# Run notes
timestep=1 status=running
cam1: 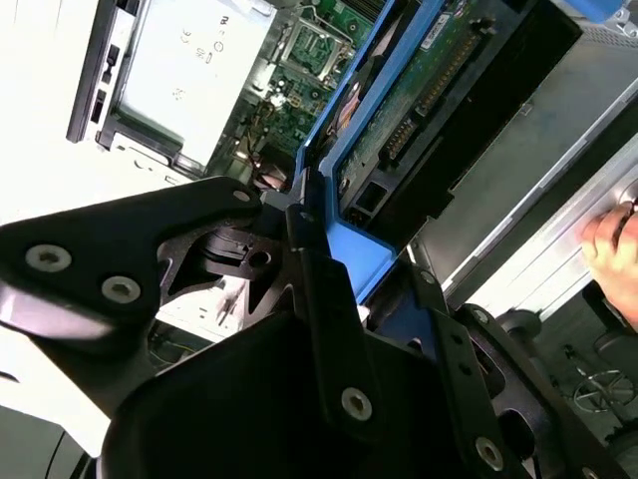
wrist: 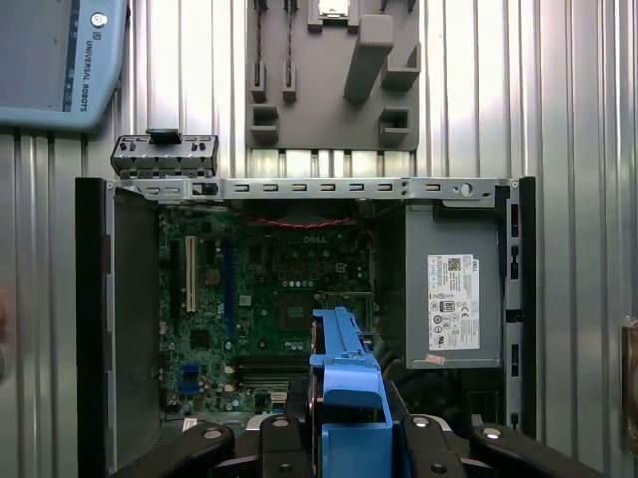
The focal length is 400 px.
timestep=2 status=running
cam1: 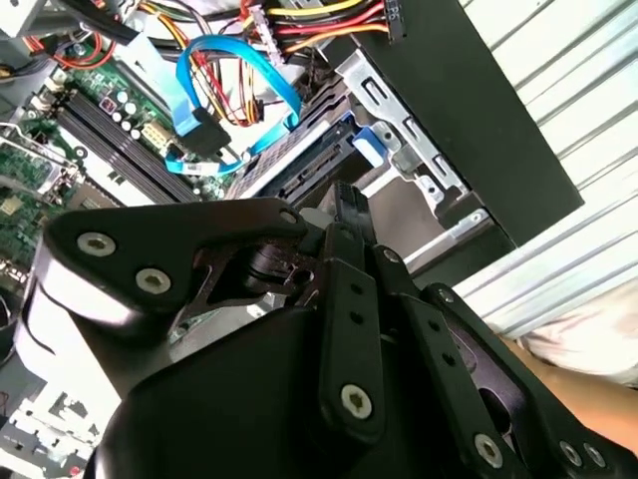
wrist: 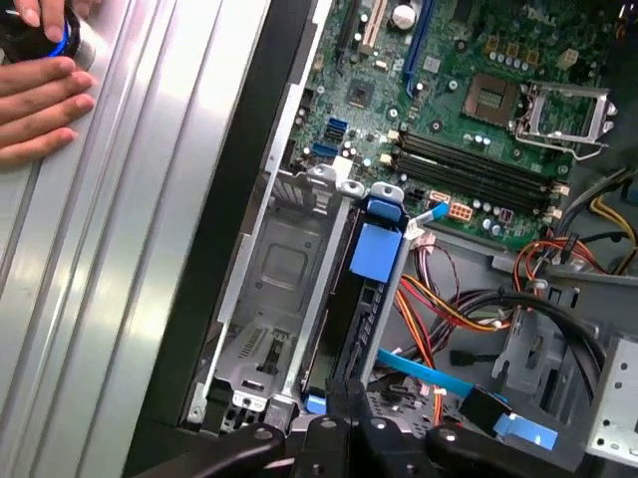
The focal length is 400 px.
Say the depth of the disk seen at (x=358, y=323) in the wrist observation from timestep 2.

roughly 20.8cm

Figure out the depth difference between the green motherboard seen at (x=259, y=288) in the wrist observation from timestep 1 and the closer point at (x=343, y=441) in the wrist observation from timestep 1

roughly 34.1cm

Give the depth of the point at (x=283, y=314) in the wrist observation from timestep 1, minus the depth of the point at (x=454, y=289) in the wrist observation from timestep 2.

10.1cm

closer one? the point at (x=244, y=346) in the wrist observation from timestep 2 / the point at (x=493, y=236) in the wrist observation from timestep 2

the point at (x=244, y=346) in the wrist observation from timestep 2

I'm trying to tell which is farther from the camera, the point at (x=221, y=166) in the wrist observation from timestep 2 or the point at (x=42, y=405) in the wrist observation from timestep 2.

the point at (x=42, y=405) in the wrist observation from timestep 2

